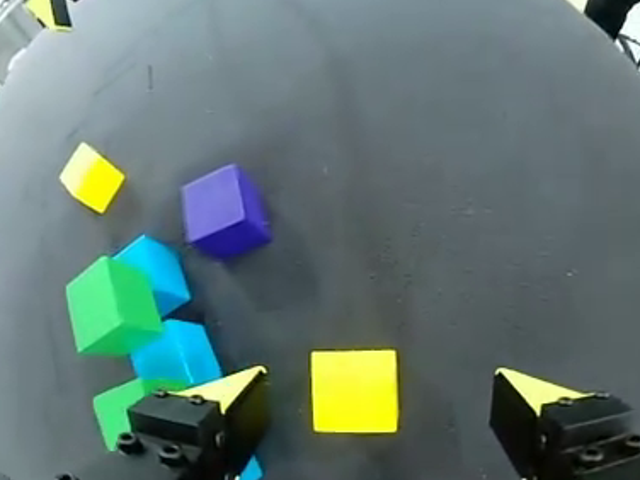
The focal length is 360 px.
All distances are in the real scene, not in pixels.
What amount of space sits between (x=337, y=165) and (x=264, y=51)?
4.58 inches

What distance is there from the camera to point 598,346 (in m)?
0.125

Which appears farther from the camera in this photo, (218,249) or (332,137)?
(332,137)

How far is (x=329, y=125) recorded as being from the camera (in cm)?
19.4

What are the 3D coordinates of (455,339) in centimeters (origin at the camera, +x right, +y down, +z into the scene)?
(5.8, 4.4, 14.4)

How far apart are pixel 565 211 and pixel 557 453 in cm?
13.3

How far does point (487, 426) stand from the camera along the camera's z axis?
12.8 centimetres

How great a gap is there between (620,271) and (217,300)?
20.6cm

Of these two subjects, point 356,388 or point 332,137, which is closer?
point 356,388

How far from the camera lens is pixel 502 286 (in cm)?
14.6

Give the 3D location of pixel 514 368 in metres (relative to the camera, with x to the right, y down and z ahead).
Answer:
(0.084, 0.058, 0.133)

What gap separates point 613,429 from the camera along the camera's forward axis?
53mm

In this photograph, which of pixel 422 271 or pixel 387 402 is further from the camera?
pixel 422 271

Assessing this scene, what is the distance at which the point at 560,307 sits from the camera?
136 mm

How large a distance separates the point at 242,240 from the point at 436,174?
3.95 inches

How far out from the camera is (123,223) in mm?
207

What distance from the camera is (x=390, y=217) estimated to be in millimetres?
169

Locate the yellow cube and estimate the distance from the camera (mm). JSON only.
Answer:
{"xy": [354, 392], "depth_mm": 119}
